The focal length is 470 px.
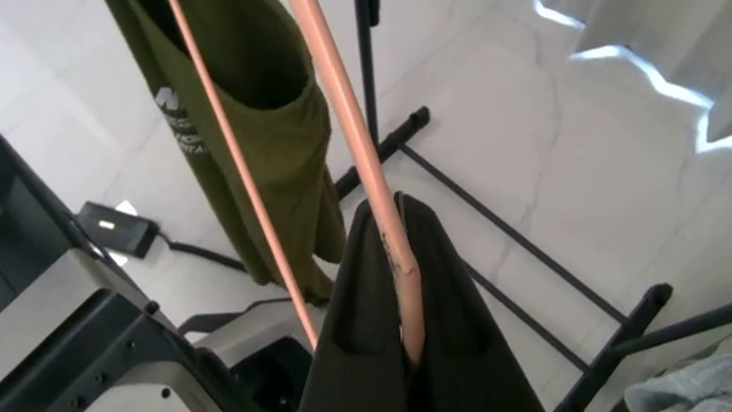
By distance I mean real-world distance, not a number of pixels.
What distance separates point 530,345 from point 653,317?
273 millimetres

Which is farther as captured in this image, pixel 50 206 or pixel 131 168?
pixel 131 168

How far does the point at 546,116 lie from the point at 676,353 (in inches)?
26.24

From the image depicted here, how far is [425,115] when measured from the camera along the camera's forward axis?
1299mm

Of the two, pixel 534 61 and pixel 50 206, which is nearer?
pixel 50 206

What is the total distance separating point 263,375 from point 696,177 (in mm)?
1161

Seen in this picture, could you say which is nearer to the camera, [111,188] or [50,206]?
[50,206]

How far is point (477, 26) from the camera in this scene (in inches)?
57.92

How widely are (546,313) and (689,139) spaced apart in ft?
2.092

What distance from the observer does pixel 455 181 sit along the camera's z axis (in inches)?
48.74

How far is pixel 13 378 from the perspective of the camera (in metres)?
0.359

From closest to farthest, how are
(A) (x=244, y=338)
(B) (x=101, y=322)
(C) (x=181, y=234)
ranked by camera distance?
(B) (x=101, y=322), (A) (x=244, y=338), (C) (x=181, y=234)

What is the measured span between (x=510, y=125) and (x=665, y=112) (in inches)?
16.51

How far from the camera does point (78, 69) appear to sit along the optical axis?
148.4cm

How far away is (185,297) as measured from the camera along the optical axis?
44.22 inches

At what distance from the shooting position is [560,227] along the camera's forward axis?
116.3cm

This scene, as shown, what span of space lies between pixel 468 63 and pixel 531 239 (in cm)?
57.6

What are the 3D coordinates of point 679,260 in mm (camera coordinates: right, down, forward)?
(742, 130, 1110)

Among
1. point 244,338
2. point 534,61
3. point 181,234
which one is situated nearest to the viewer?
point 244,338

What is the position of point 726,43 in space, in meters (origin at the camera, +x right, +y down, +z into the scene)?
(0.857, -0.385, 1.132)

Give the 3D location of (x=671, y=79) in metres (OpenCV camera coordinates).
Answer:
(0.824, -0.342, 1.285)

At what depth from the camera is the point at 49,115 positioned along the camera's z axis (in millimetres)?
1405

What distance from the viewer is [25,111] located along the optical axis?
142.2 centimetres
